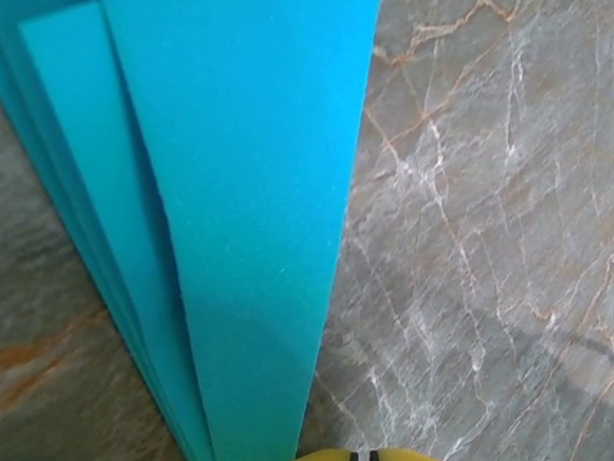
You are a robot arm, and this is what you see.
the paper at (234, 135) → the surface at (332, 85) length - 0.5 inches
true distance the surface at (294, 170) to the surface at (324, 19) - 0.6 inches
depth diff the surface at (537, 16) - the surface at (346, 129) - 1.1 inches
